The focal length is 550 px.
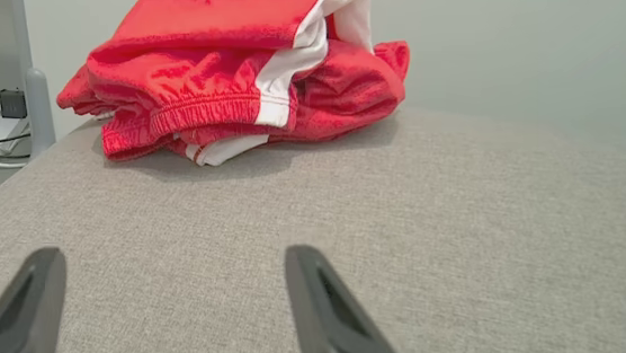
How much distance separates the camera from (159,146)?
377 millimetres

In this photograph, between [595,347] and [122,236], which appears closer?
[595,347]

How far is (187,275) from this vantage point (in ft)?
0.903

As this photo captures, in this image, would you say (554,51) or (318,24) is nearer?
(318,24)

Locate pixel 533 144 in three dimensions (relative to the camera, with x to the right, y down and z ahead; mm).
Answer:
(156, -23, 449)

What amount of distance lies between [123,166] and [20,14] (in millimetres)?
616

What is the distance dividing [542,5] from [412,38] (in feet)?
0.477

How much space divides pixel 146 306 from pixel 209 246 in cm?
5.3

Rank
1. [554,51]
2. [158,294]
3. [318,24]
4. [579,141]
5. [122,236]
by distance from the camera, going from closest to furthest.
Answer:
1. [158,294]
2. [122,236]
3. [318,24]
4. [579,141]
5. [554,51]

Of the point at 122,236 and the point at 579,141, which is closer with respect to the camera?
the point at 122,236

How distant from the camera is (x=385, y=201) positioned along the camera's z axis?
1.142 ft

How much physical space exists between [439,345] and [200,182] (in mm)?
173

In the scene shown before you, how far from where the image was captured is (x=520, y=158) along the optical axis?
0.425 meters

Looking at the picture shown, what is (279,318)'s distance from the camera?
0.257 m

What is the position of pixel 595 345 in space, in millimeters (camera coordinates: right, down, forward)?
(117, 72, 264)

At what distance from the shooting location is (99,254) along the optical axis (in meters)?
0.284

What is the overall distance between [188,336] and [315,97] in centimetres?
20.2

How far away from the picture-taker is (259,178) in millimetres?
363

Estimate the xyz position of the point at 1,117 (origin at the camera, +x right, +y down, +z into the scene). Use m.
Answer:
(-0.741, -0.143, 1.229)

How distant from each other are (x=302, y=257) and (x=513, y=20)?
27.69 inches

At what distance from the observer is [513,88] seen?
0.771m

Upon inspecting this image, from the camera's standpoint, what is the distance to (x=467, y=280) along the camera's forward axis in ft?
0.959

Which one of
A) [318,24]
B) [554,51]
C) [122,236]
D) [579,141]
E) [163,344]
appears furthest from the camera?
[554,51]
